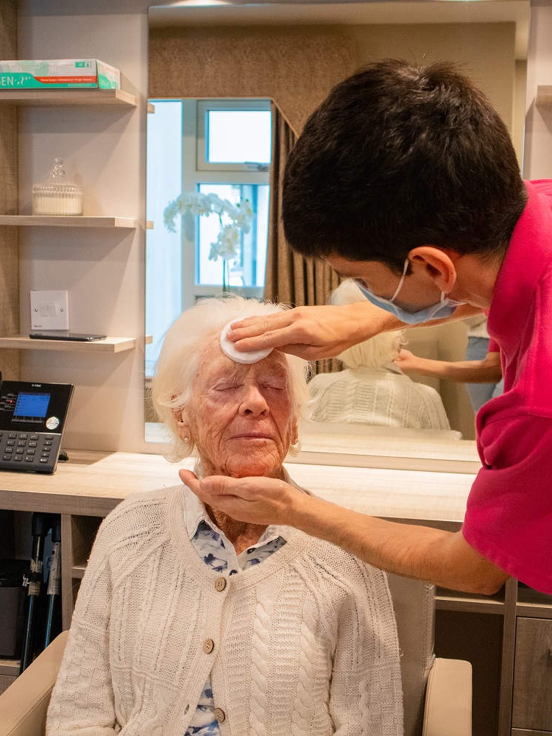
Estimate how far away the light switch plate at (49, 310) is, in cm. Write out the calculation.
Edges: (49, 290), (49, 329)
Real size ≈ 12.5 cm
Size in pixels = 329 − 290 = 39 px
Focal length ≈ 880 px
Distance from the camera = focal length × real size / size in pixels = 880 × 12.5 / 39 = 282.1 cm
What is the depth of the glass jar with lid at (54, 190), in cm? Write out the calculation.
Edges: (58, 157), (58, 215)
Real size ≈ 17.5 cm
Size in pixels = 215 − 157 = 58 px
Distance from the camera = focal length × real size / size in pixels = 880 × 17.5 / 58 = 265.5 cm
